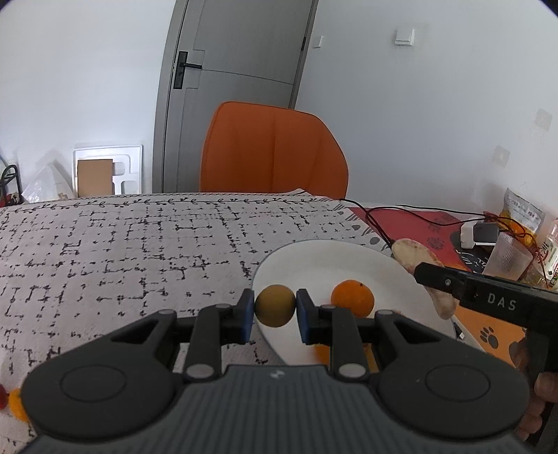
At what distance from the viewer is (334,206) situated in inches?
19.68

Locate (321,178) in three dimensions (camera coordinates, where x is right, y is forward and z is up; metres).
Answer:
(0.138, 0.783, 0.170)

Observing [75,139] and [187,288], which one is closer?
[187,288]

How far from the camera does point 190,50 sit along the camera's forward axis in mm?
1156

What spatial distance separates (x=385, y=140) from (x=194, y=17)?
125.7 cm

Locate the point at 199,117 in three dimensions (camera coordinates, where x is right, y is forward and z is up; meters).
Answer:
(-0.469, 1.410, 0.700)

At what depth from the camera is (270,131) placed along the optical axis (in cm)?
72.1

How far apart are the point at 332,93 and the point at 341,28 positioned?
1.375ft

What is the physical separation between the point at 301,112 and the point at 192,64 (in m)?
0.923

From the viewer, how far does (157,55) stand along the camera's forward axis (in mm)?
1100

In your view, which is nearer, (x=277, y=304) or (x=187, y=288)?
(x=277, y=304)

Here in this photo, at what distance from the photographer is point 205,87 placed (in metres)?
1.323

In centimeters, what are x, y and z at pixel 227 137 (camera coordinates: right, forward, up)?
(-12.5, 61.4, 24.0)

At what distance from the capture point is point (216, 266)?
0.275m

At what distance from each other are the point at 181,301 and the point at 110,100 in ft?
4.939

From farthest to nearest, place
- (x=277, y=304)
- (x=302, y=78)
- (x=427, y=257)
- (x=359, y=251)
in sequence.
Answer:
(x=302, y=78) → (x=359, y=251) → (x=427, y=257) → (x=277, y=304)

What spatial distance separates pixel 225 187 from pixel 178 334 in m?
0.563

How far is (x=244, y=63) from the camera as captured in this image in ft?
4.355

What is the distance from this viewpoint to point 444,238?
0.516 meters

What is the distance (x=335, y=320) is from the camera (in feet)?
0.299

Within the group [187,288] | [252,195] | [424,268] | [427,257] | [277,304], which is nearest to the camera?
[277,304]

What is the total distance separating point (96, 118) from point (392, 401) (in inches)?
66.86

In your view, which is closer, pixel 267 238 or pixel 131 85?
pixel 267 238
